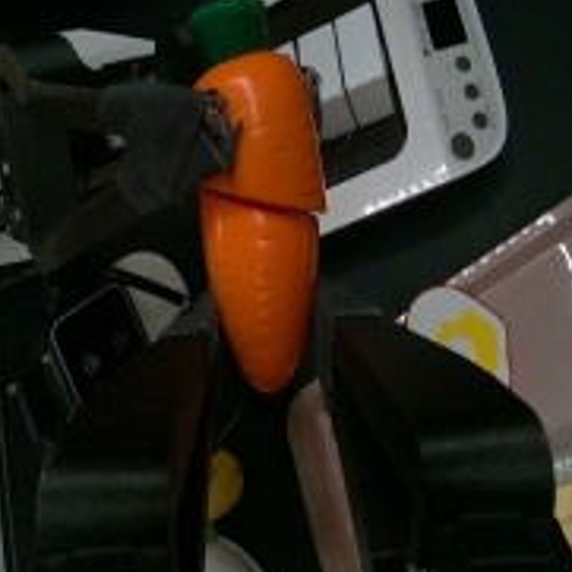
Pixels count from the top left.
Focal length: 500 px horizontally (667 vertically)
The spot at pixel column 134, row 444 is at a depth of 0.075 m.
The spot at pixel column 374, row 286 appears at a camera distance of 0.314 m.
Between the spot at pixel column 134, row 444 and the spot at pixel column 415, row 248, the distance is 0.258 m.
Measured from the camera, the spot at pixel column 415, row 248 is 0.310 m away.
The distance separating the spot at pixel column 374, row 286 and the spot at pixel column 352, row 58 is roughly 0.105 m.
